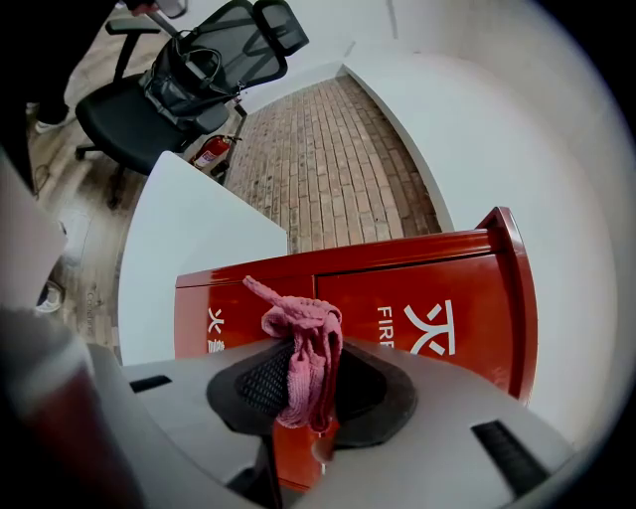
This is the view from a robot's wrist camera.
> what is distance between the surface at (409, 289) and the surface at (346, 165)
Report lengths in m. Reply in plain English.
From the surface at (409, 289) to the surface at (346, 165) it is 0.850 meters.
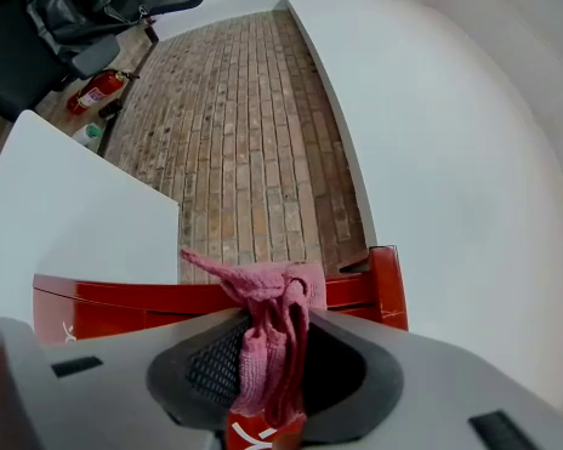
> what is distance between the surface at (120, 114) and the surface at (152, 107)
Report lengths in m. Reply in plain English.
From the surface at (120, 114) to the surface at (152, 107) it is 0.353 meters.
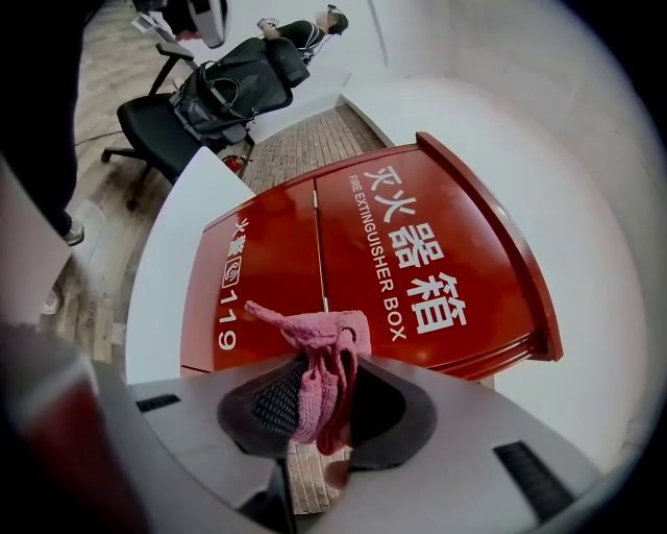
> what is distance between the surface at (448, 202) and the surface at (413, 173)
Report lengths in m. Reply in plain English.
From the surface at (448, 202) to the surface at (413, 173) it is 0.068 meters.
